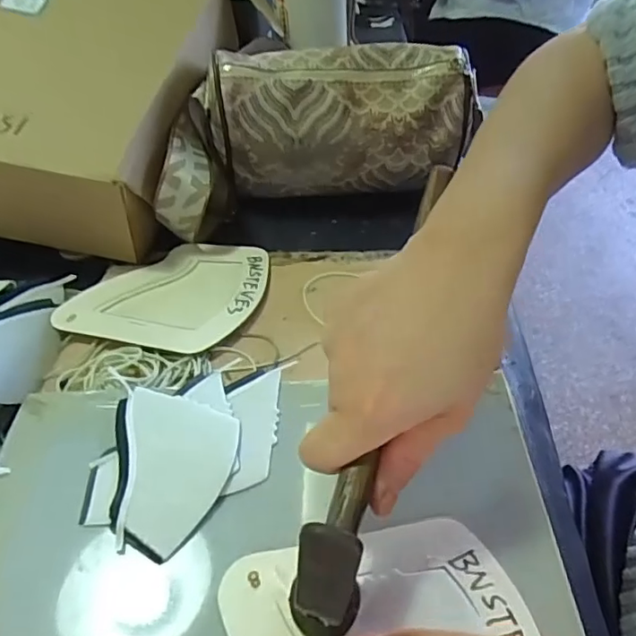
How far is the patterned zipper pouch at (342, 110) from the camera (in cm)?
50.8
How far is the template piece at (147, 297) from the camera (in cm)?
41.6
